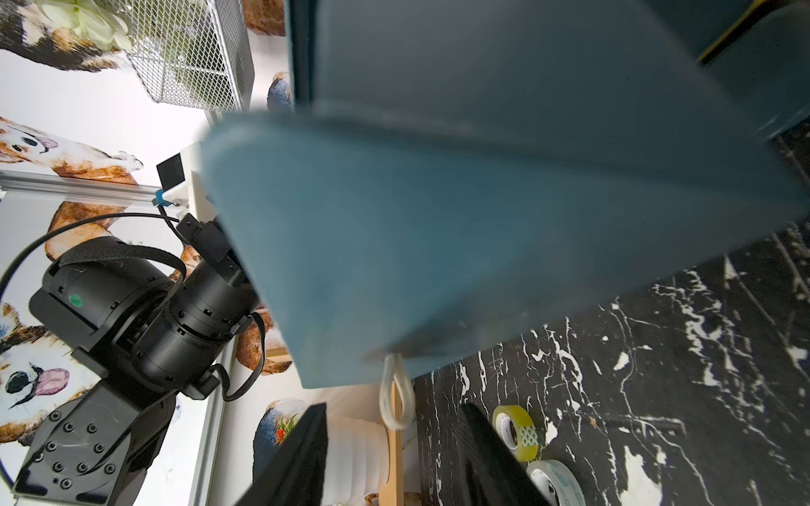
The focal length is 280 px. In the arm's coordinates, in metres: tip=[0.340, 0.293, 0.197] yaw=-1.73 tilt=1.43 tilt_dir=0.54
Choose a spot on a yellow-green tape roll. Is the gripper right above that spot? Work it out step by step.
Yellow-green tape roll: pixel (510, 417)
Going straight down, the gripper lands at: (394, 418)
Offset right in the picture ~ -0.189 m, ignoring height (the point only appears right of the landing spot because of the viewpoint)
Offset up in the picture ~ -0.019 m
Picture right, in the arm's axes = (cos(yaw), sin(yaw)) = (cos(-1.73), sin(-1.73)) = (-0.159, -0.987)
Picture up, in the arm's axes = (-sin(yaw), cos(yaw)) = (0.987, -0.159)
Move = offset right * picture right + offset up * picture up = -0.189 * (-0.159, -0.987) + (-0.019) * (0.987, -0.159) = (0.011, 0.190) m
New position = tip + move = (0.340, 0.293) + (0.011, 0.190) = (0.351, 0.483) m
Length of the move = sqrt(0.011**2 + 0.190**2) = 0.190 m
Lined up (within 0.02 m)? 0.190 >= 0.02, so no
